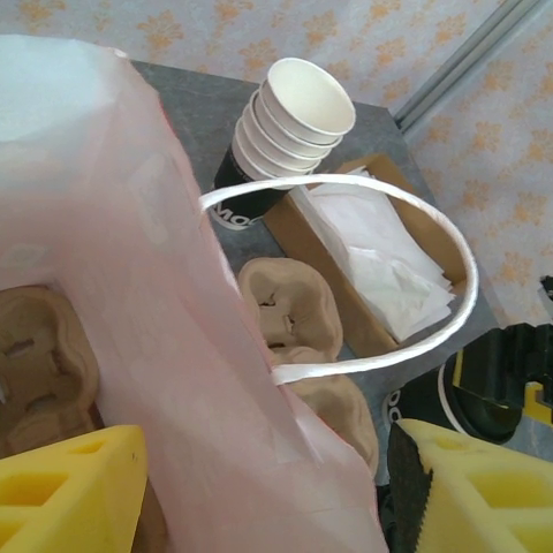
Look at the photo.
Q1. If the brown cup carrier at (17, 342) and the white handle were slid sideways until both sat on one line of sight from the camera, which would be hidden behind the other, the brown cup carrier or the white handle?
A1. The brown cup carrier

Q2. Say someone nudges the brown cup carrier straight away from the middle of the picture. Would it slide left or right?
A2. Left

Q3. If both were identical tools, which would look smaller to this wrist camera, the brown cup carrier or the white handle?
A3. The brown cup carrier

Q4. To move the brown cup carrier toward the frame edge it is already nearest, should the wrist yaw right or left?
A4. Right

